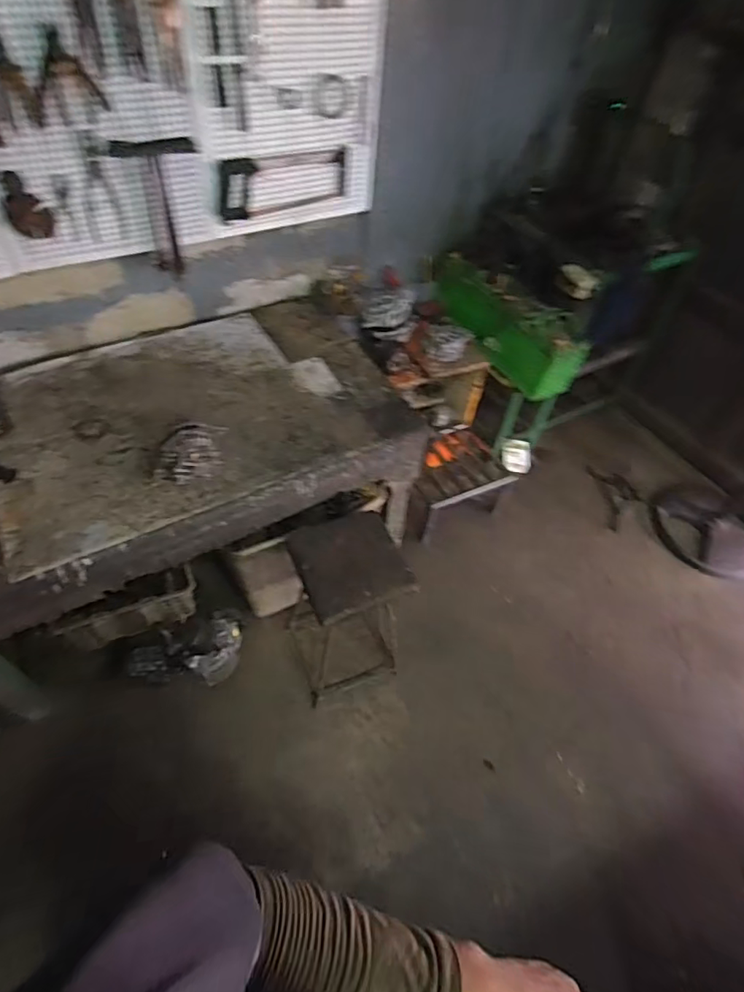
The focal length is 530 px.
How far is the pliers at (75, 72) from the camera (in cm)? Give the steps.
Opposite edges: (44, 25), (44, 125)
True size across the line of sight ≈ 20.4 cm
Size in the image = 125 − 25 = 100 px
Depth = focal length × true size ÷ size in the image = 530 × 20.4 ÷ 100 = 108.1 cm
